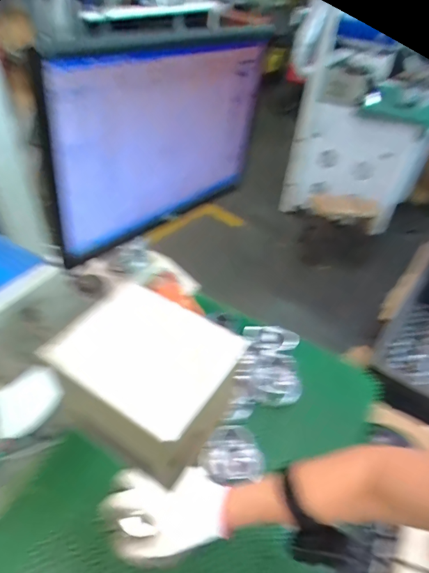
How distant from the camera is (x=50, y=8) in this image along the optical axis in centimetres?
191.5

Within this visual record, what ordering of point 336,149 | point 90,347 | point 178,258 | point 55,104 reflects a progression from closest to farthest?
1. point 90,347
2. point 55,104
3. point 336,149
4. point 178,258

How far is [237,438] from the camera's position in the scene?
1.984 ft

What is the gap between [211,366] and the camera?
291 mm

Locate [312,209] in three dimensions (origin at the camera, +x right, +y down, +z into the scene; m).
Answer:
(0.518, -0.407, 2.072)

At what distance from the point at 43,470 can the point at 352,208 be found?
1868mm

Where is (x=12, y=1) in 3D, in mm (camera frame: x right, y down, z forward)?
(-930, -1308, 1800)

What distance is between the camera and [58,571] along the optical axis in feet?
1.652

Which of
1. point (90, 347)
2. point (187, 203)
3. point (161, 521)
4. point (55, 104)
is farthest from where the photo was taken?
point (187, 203)

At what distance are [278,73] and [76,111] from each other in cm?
225.1

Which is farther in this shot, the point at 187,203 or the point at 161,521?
the point at 187,203

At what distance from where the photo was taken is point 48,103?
42.3 centimetres

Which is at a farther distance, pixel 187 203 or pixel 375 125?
pixel 375 125

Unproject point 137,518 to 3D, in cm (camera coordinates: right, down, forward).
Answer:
(-9.6, 29.1, 49.0)

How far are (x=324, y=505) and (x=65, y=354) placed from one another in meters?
0.315

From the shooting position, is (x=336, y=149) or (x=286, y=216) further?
(x=286, y=216)

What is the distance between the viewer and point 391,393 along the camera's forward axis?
831 millimetres

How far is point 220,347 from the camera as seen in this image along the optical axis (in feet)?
0.983

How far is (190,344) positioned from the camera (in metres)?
0.301

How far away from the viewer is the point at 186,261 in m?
2.180

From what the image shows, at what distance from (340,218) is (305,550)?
1911 millimetres

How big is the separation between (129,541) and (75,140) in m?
0.491

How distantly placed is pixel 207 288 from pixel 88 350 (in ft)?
6.476
